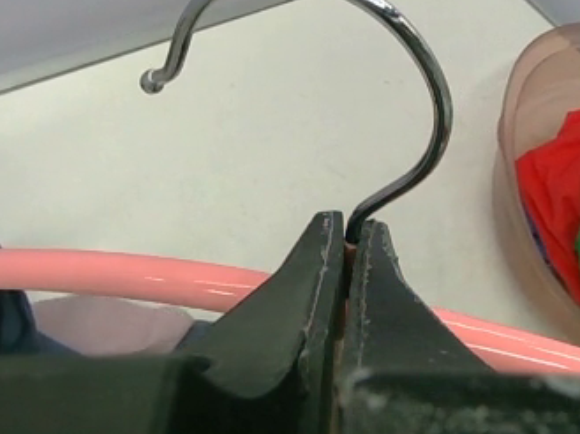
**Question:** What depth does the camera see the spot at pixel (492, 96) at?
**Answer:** 81.3 cm

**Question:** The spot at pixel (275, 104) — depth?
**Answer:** 77.3 cm

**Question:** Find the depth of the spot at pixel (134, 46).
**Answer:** 79.9 cm

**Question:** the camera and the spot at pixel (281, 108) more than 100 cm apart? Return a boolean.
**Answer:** false

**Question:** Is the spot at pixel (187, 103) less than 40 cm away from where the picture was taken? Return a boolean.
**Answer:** false

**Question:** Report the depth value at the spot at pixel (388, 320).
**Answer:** 8.9 cm

